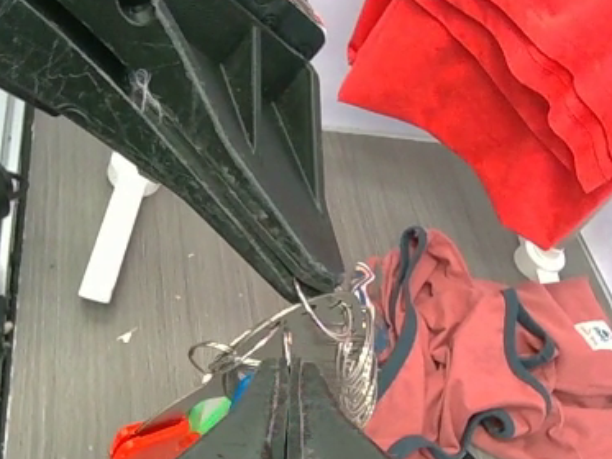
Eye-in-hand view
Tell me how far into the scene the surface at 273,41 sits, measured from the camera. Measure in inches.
7.6
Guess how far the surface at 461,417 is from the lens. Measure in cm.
60.5
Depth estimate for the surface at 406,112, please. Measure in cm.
69.5
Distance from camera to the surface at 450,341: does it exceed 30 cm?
Yes
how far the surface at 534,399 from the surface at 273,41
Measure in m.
0.541
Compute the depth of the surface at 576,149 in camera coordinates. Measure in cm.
56.0
